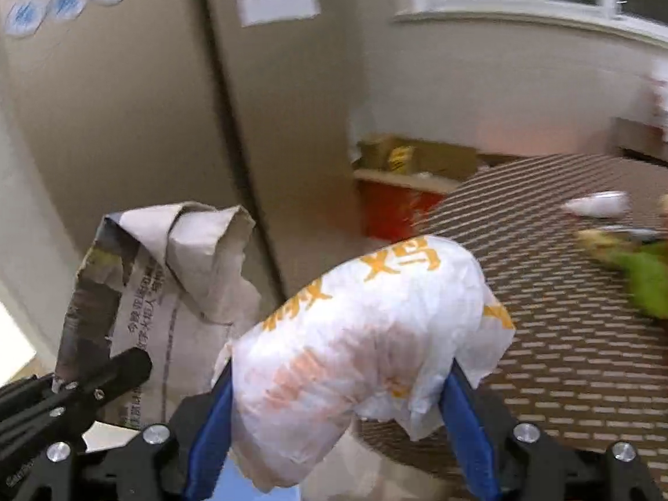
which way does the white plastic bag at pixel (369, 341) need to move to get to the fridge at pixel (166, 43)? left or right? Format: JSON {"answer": "left"}
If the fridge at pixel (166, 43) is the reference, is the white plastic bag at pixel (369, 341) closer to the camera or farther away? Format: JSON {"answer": "closer"}
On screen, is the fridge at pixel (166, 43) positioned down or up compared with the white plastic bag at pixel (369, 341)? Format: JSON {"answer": "up"}
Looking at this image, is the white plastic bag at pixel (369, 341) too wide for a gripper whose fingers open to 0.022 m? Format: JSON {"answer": true}
